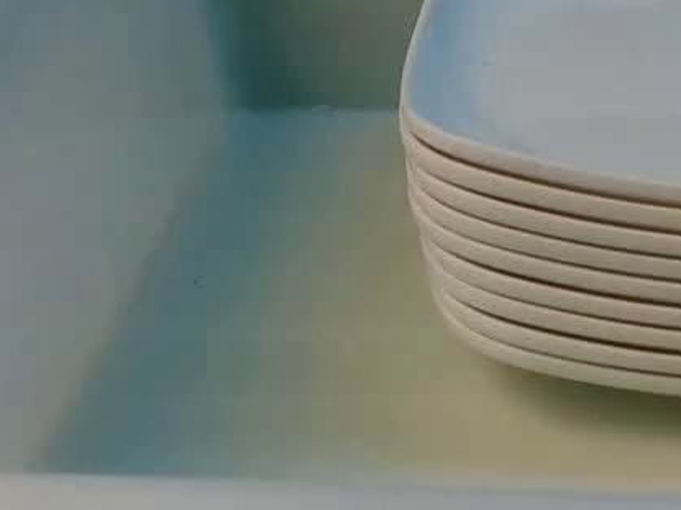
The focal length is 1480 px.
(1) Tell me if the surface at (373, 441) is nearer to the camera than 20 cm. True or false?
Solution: false
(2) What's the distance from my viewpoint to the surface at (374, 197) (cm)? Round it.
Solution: 55 cm
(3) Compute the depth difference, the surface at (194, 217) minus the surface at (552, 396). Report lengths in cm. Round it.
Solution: 11 cm
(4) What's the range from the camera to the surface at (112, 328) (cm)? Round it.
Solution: 46 cm
